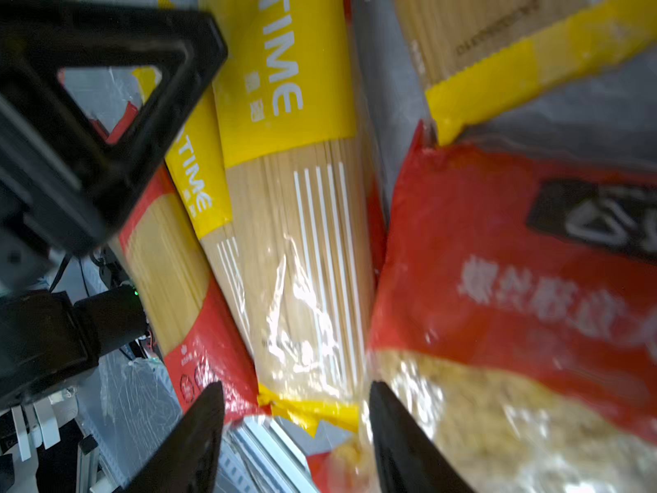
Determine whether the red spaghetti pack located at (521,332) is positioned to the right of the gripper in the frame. Yes
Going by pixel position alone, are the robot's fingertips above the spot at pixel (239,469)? Yes.
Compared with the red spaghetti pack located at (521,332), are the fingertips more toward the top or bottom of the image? The fingertips are closer to the bottom edge than the red spaghetti pack located at (521,332).
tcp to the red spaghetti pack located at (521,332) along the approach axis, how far I'd say 0.9 centimeters.
